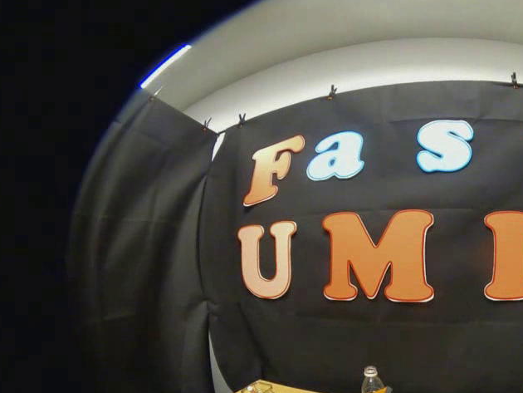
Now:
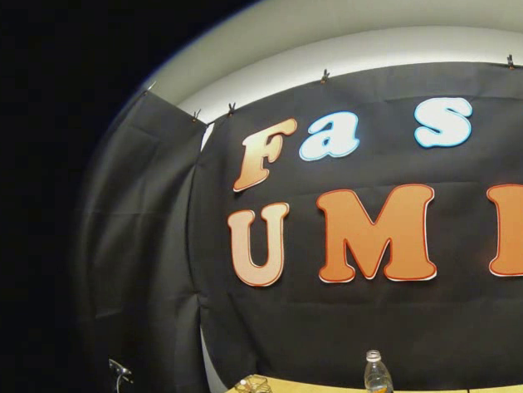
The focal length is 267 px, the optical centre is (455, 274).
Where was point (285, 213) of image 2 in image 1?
[293, 232]
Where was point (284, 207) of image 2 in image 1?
[291, 225]
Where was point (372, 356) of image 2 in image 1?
[369, 372]
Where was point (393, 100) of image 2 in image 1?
[398, 121]
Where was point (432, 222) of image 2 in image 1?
[430, 247]
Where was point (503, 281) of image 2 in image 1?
[497, 304]
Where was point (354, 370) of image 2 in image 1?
[352, 383]
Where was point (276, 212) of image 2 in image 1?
[284, 229]
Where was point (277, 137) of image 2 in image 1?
[286, 154]
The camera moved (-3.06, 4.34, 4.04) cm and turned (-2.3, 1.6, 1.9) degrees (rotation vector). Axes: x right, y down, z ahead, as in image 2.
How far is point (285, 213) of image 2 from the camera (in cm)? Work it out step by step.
Same point in image 1: (293, 232)
Lens distortion: too large to triangulate
Estimated depth ≈ 70.4 cm
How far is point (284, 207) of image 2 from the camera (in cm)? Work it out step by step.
Same point in image 1: (291, 225)
Lens distortion: too large to triangulate
Estimated depth ≈ 70.0 cm
